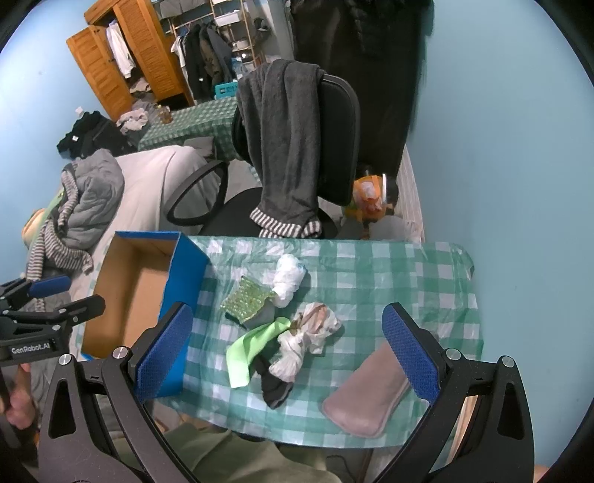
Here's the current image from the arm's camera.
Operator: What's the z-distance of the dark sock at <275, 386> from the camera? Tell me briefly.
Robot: The dark sock at <275, 386> has a depth from the camera of 0.305 m.
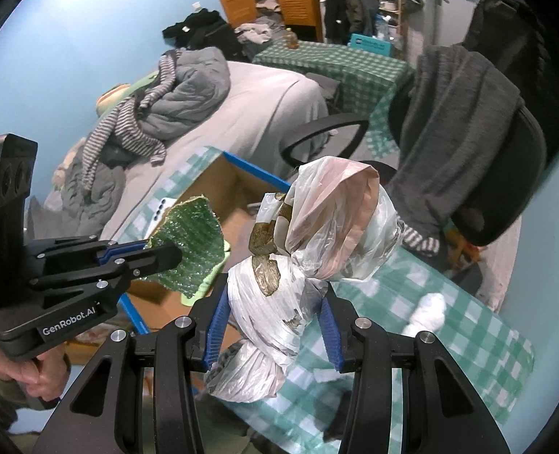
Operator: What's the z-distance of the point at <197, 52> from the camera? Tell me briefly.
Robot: The point at <197, 52> has a depth from the camera of 1.000 m.
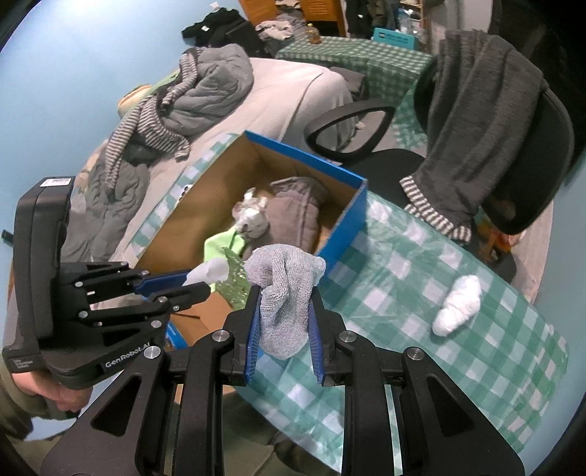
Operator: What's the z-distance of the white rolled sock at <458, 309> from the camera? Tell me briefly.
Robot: The white rolled sock at <458, 309> has a depth from the camera of 0.215 m.
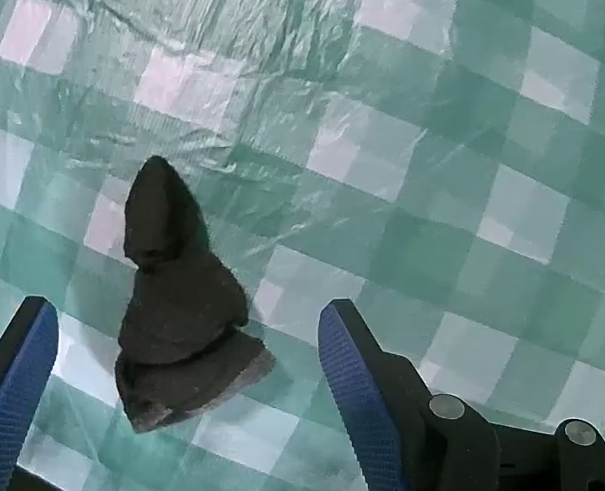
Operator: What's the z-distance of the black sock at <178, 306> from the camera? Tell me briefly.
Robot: The black sock at <178, 306> has a depth from the camera of 0.148 m.
